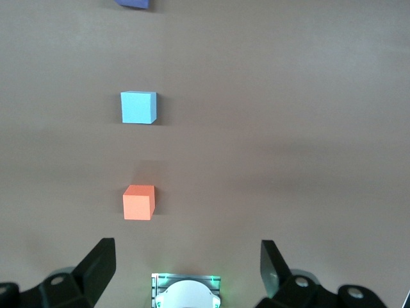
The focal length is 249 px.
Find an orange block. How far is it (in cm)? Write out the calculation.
Pixel: (138, 202)
Edge pixels: (139, 185), (139, 220)
Size in the image = 220 − 185 = 35 px
Actual size ≈ 8.5 cm
Distance = focal length × actual size / size in the image = 249 × 8.5 / 35 = 60.5 cm
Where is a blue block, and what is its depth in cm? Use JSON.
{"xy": [138, 107], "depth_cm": 49.8}
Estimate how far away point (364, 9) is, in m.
0.51
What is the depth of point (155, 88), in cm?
54.9
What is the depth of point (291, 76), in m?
0.55
